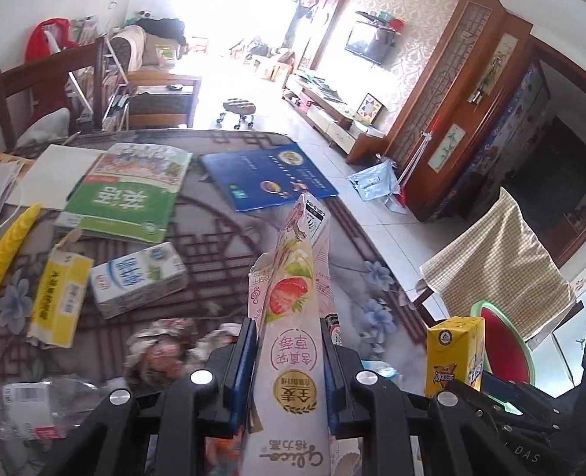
> From where this photo was taken, how far away is the yellow box seen at <60, 299>?
The yellow box seen at <60, 299> sits about 212 mm away.
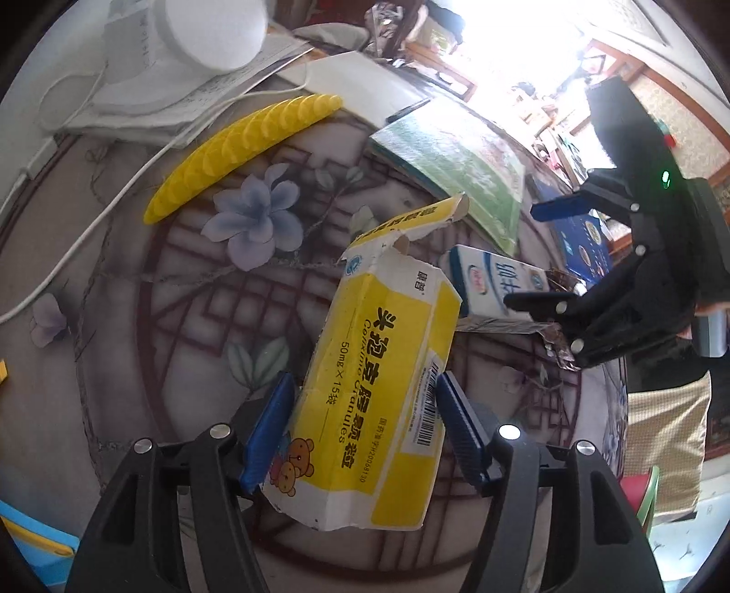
> From where this photo was taken, how far away is the torn-open yellow medicine box seen at <379, 388>?
The torn-open yellow medicine box seen at <379, 388> sits about 98 mm away.
